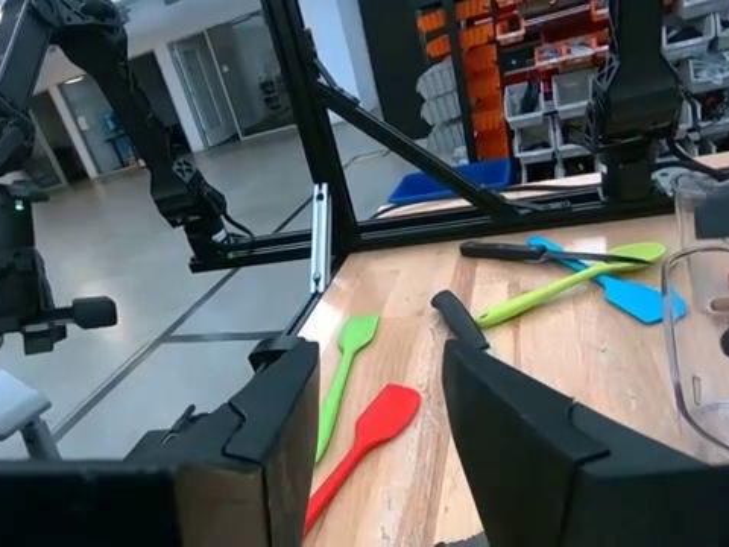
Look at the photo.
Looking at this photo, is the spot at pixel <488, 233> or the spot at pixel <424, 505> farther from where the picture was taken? The spot at pixel <488, 233> is deeper.
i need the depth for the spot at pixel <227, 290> It's about 2.85 m away.
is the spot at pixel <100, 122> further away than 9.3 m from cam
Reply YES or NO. NO
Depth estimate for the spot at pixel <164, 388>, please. Close to 2.06 m.
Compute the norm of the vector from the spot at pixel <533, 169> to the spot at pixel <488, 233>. Roughly 1.72 m in a straight line.
